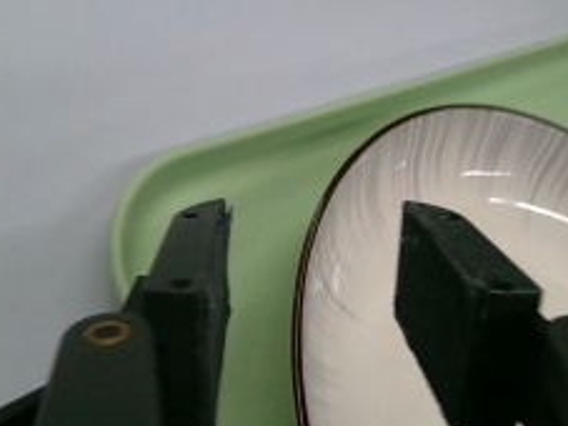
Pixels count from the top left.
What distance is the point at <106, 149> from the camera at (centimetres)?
15.9 cm

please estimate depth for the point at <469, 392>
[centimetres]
7.5 cm

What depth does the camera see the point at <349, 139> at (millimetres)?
195 mm

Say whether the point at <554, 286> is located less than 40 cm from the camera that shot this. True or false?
true

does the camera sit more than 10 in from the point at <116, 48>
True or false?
false

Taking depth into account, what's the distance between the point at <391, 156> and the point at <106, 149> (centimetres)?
8.4 cm

